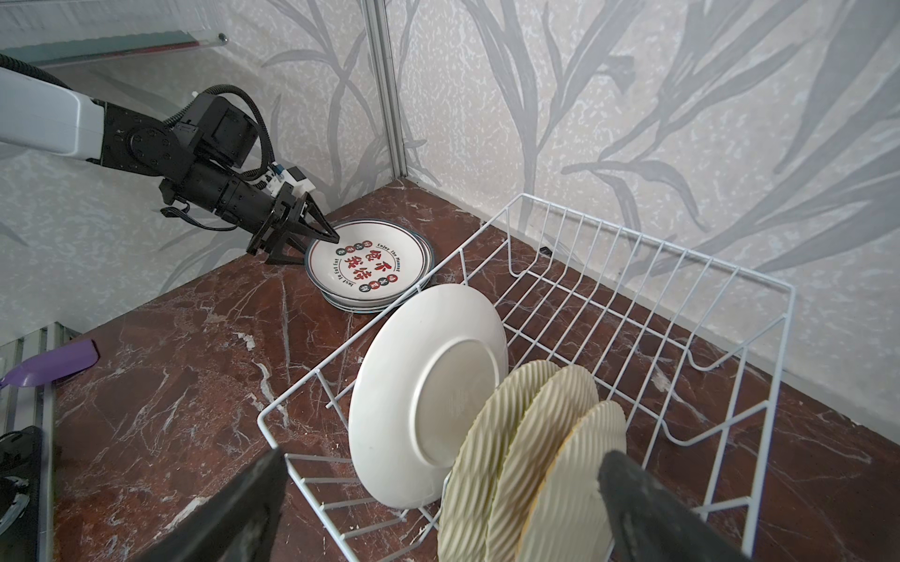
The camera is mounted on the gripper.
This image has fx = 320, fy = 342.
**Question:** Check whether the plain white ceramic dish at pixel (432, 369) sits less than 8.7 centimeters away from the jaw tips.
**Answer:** no

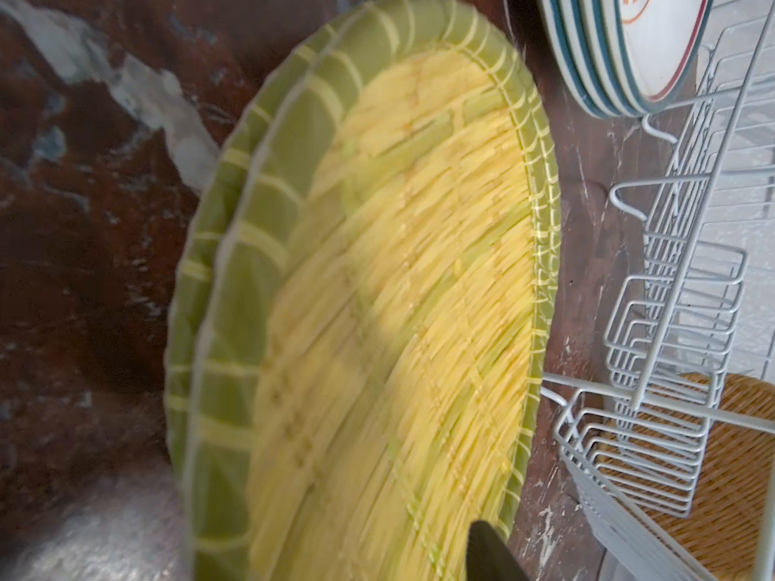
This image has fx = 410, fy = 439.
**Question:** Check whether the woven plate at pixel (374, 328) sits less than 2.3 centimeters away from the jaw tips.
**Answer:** no

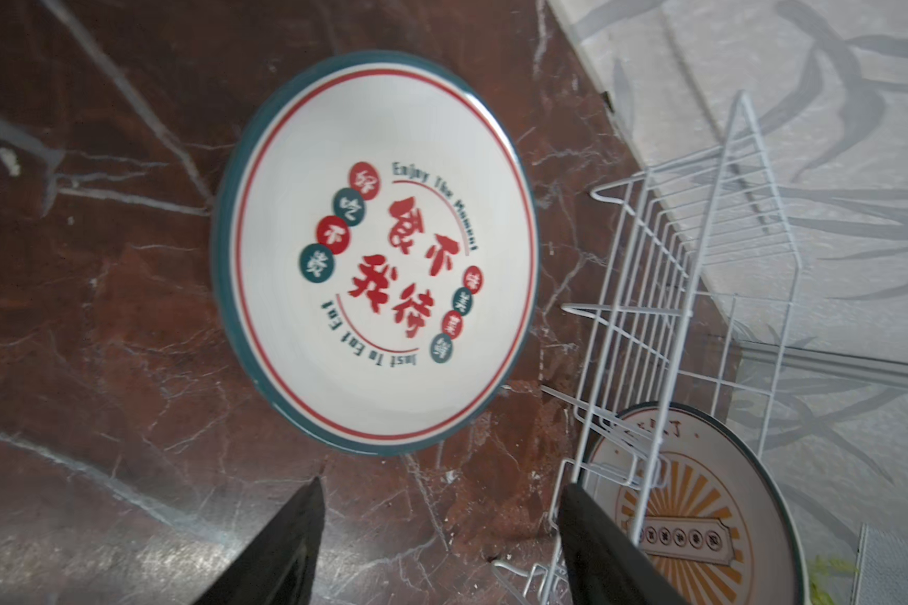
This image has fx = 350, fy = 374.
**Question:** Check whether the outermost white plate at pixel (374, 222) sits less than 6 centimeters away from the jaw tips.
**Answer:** no

